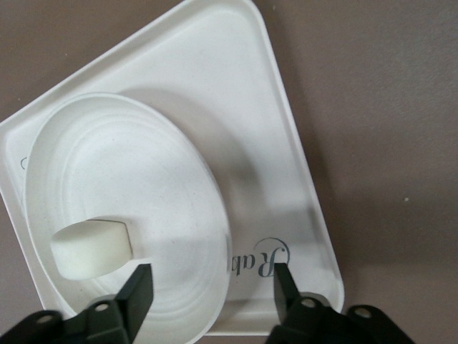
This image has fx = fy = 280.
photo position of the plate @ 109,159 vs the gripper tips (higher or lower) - higher
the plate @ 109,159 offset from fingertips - left 8.9 cm / up 6.3 cm / forward 7.3 cm
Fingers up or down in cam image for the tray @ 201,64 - up
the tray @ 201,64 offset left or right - left 0.8 cm
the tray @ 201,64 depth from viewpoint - 18.4 cm
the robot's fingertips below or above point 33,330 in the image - above
